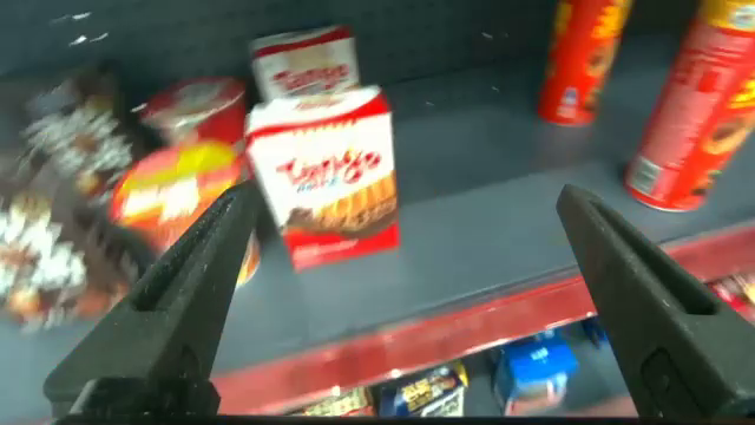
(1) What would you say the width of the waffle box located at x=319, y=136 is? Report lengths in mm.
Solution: A grasp on the waffle box located at x=319, y=136 requires a jaw opening of about 99 mm.
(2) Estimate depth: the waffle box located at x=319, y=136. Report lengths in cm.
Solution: From the lens, the waffle box located at x=319, y=136 is about 26.5 cm away.
